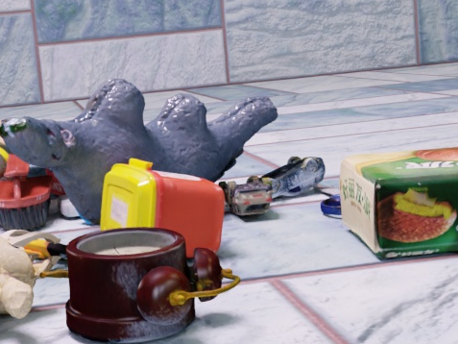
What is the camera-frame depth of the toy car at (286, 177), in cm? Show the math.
Edge pixels: (247, 182), (325, 165)
Actual span across the line of sight ~ 8.3 cm
Apparent span = sqrt((325 - 247)**2 + (182 - 165)**2) = 80 px
Focal length ~ 880 px
Distance from the camera = focal length * actual span / apparent span = 880 * 8.3 / 80 = 91.3 cm
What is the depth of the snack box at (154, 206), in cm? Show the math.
Edge pixels: (102, 188), (222, 224)
Actual span across the line of sight ~ 10.2 cm
Apparent span = sqrt((222 - 102)**2 + (224 - 188)**2) = 125 px
Distance from the camera = focal length * actual span / apparent span = 880 * 10.2 / 125 = 71.8 cm
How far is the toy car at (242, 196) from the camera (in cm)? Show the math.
Edge pixels: (218, 186), (272, 186)
Actual span across the line of sight ~ 5.2 cm
Apparent span = 272 - 218 = 54 px
Distance from the camera = focal length * actual span / apparent span = 880 * 5.2 / 54 = 84.7 cm
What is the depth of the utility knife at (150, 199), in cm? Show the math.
Edge pixels: (101, 197), (224, 210)
Actual span across the line of sight ~ 12.6 cm
Apparent span = sqrt((224 - 101)**2 + (210 - 197)**2) = 124 px
Distance from the camera = focal length * actual span / apparent span = 880 * 12.6 / 124 = 89.4 cm
